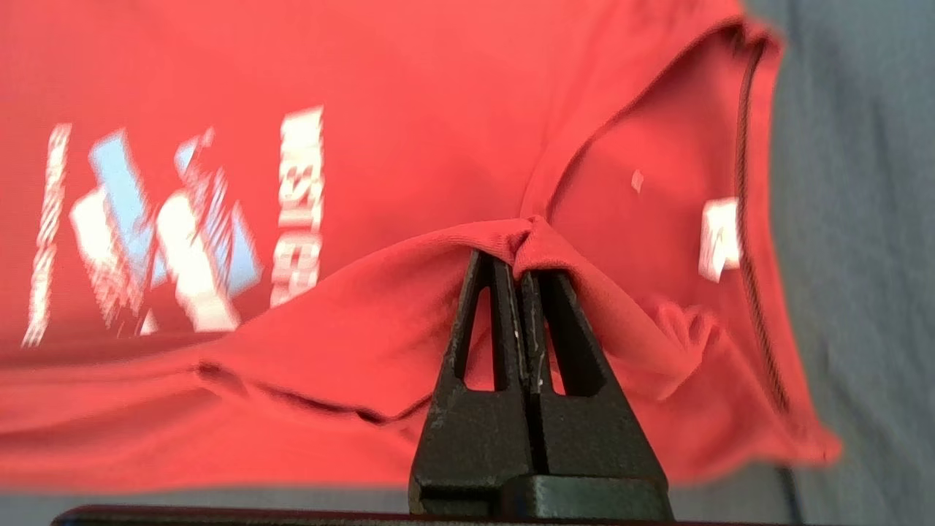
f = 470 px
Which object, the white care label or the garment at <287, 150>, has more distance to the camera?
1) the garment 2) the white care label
1

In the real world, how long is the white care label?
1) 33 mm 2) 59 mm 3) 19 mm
1

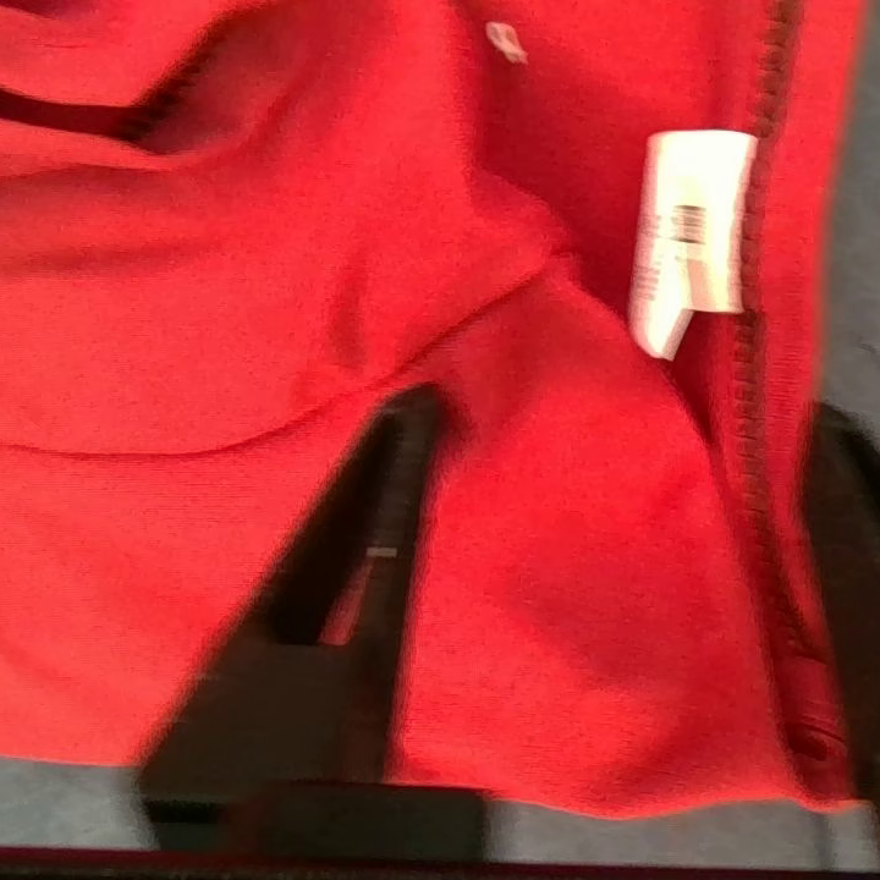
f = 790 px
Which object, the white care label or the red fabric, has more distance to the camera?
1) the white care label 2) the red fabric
2

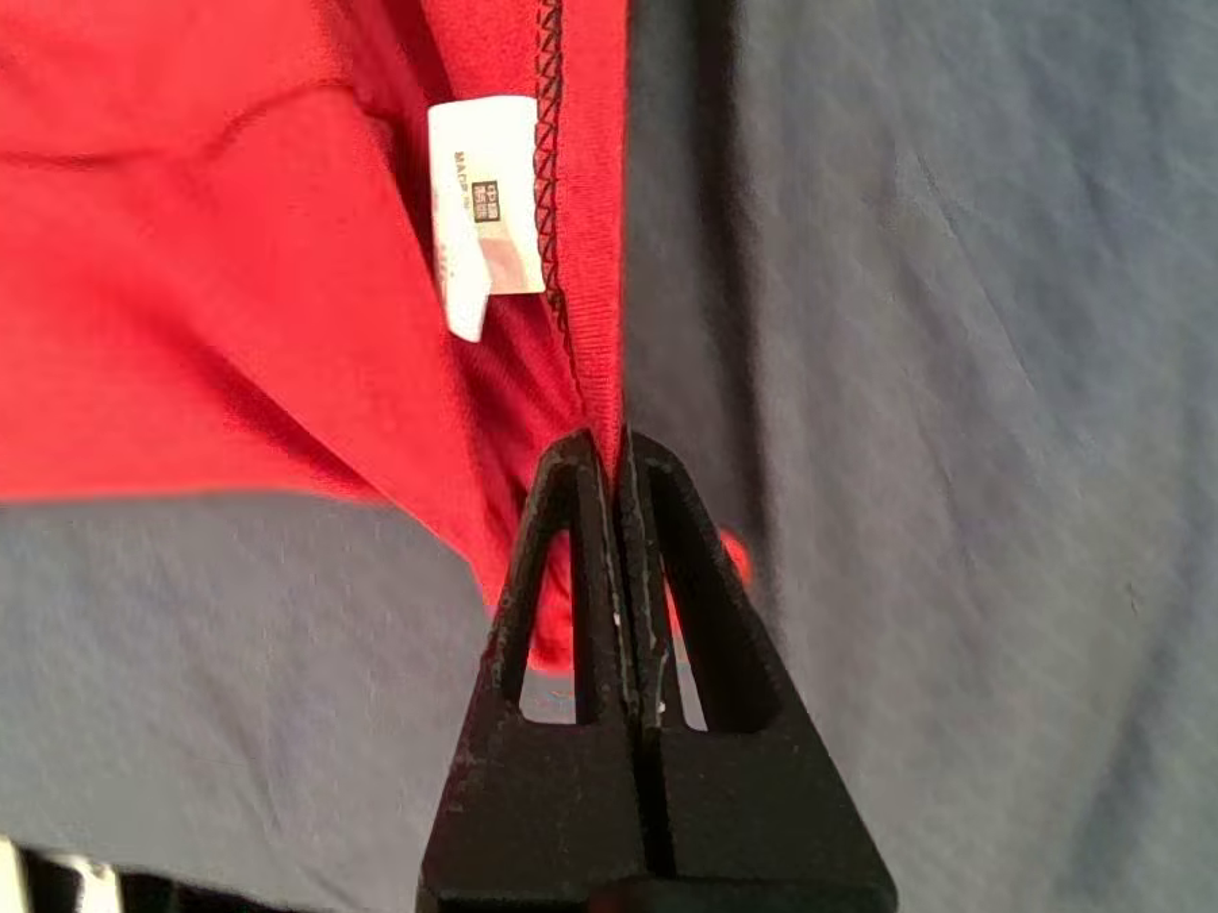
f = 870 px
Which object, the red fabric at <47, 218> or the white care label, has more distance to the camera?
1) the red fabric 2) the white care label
1

